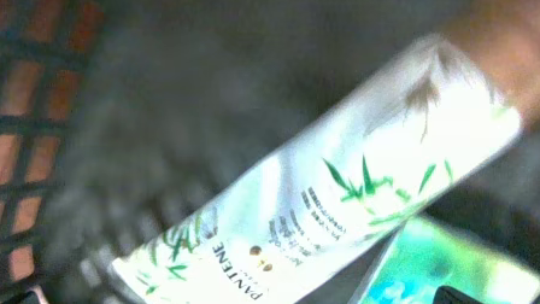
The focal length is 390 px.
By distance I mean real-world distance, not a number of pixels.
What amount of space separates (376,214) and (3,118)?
0.17m

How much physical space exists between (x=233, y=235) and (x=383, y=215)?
0.220ft

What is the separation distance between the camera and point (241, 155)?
7.74 inches

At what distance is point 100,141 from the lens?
21.6 centimetres

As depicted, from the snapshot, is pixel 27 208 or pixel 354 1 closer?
pixel 354 1

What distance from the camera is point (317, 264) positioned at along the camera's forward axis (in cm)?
17.0

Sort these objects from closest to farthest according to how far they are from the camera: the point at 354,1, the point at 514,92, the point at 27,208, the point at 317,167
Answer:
1. the point at 514,92
2. the point at 317,167
3. the point at 354,1
4. the point at 27,208

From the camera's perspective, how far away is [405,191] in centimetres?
14.1

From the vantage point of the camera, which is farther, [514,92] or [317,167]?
[317,167]

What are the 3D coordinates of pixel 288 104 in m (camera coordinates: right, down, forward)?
(0.008, -0.022, 0.189)

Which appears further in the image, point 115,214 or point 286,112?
point 115,214

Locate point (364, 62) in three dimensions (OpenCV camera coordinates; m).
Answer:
(0.042, -0.040, 0.180)

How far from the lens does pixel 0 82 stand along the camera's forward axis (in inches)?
6.41

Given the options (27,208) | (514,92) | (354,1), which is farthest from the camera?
(27,208)

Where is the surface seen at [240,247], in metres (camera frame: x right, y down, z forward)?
(-0.014, 0.043, 0.175)

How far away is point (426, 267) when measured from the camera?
0.15m

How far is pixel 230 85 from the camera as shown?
0.20 metres

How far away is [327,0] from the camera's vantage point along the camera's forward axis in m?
0.18

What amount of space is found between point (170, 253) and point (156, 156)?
2.10 inches

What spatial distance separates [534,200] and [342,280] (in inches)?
3.39

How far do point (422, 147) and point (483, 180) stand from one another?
5.5 centimetres

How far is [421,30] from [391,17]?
1.4 centimetres

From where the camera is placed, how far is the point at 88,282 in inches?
8.83
